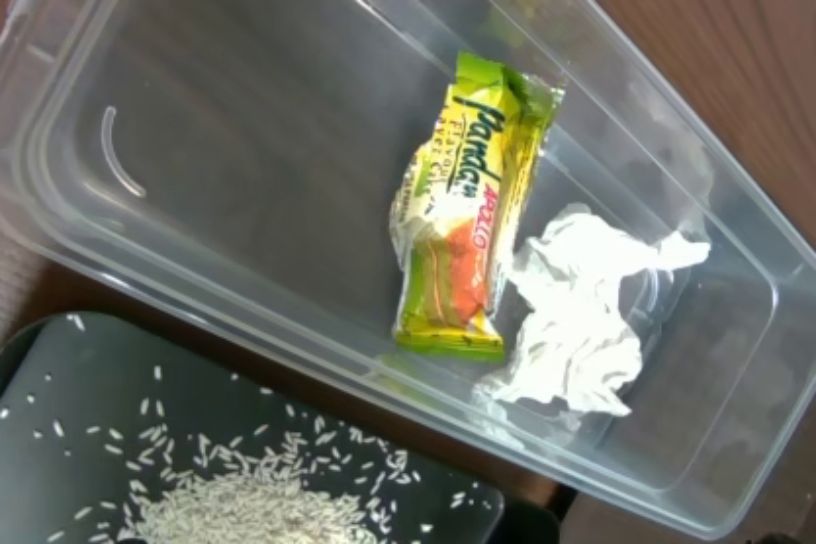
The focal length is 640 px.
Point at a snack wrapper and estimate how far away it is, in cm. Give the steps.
Location: (462, 196)
Opposite edges: (398, 192), (517, 219)
Apparent size = sqrt((517 - 398)^2 + (219 - 192)^2) = 122 px
True size: about 5.1 cm
Depth = focal length * true size / apparent size = 640 * 5.1 / 122 = 26.8 cm
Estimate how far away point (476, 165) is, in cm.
24.4
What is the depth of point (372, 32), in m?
0.259
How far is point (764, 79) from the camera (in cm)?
37.6
